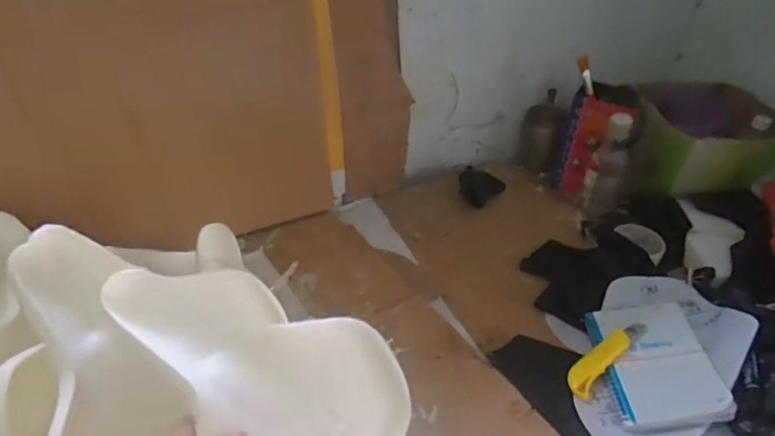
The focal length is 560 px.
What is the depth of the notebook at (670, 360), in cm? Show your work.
Edges: (640, 307), (687, 427)
Actual size ≈ 18.3 cm
Size in pixels = √((687 − 640)² + (427 − 307)²) = 129 px
Depth = focal length × actual size / size in pixels = 560 × 18.3 / 129 = 79.4 cm
